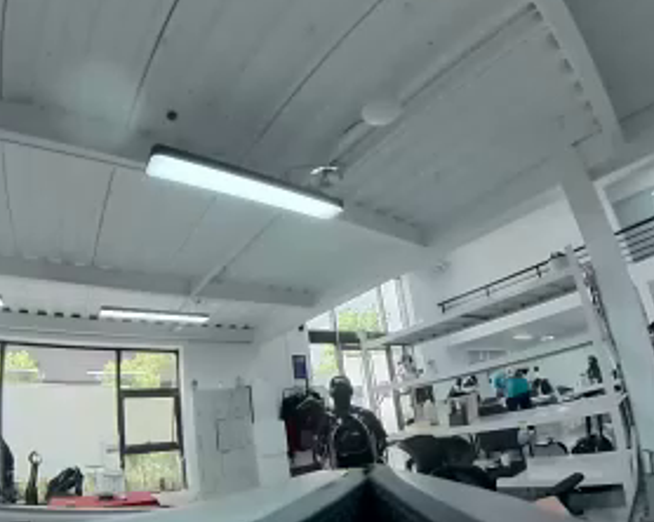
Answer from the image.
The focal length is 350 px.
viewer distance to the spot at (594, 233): 208 cm
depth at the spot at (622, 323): 181 cm
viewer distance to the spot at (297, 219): 307 cm
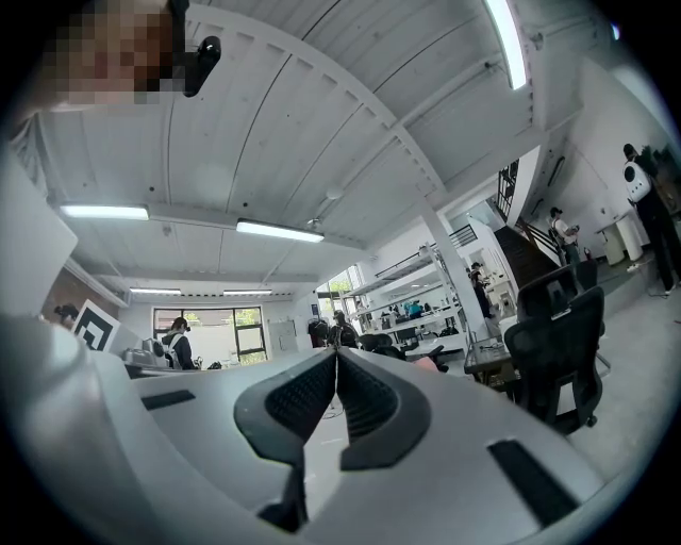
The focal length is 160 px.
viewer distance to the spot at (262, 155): 132 cm
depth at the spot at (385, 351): 148 cm
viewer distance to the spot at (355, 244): 333 cm
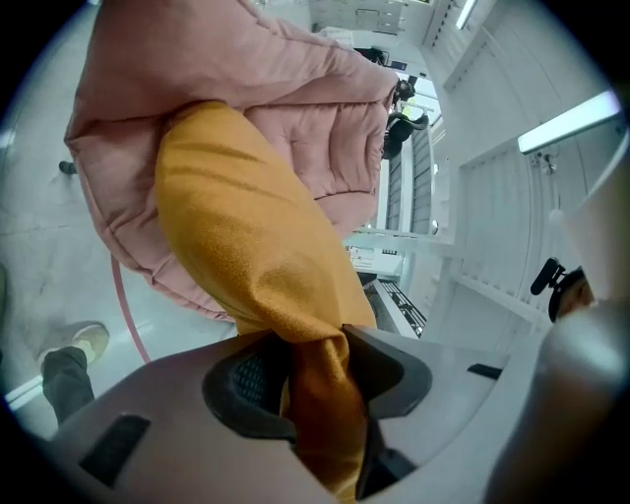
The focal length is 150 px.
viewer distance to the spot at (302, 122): 37 cm
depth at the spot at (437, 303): 212 cm
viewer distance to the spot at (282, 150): 42 cm
